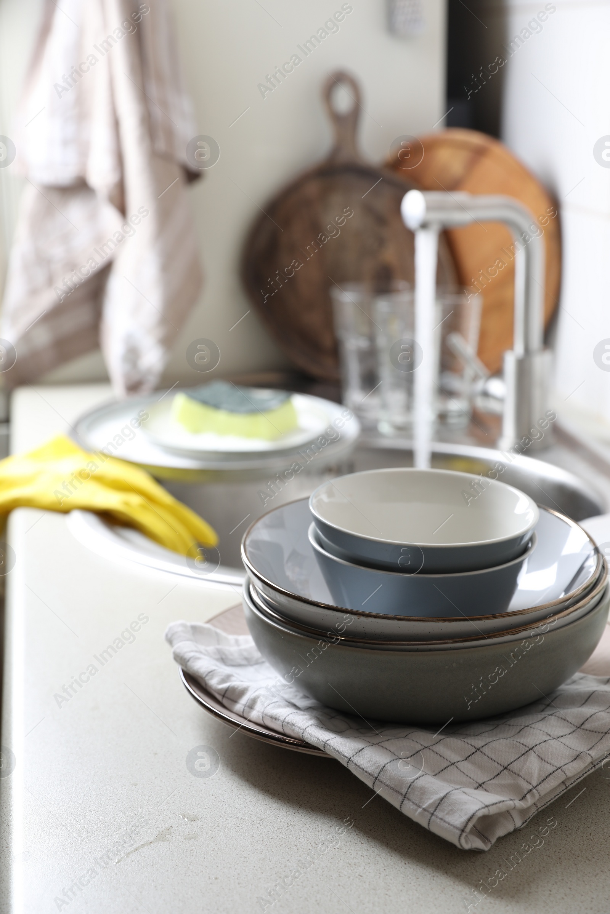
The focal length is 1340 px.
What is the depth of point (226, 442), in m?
1.295
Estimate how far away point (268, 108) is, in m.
1.534
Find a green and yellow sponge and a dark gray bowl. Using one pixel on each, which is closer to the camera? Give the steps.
Green and yellow sponge: at (235, 411), depth ≈ 129.0 cm
Dark gray bowl: at (419, 588), depth ≈ 75.6 cm
Comparison: 75.6 < 129.0
Closer to the camera: dark gray bowl
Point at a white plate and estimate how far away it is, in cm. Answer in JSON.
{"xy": [319, 611], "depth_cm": 75.1}
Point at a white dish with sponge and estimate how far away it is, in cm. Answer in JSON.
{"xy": [234, 421], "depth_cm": 129.4}
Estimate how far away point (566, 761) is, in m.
0.742
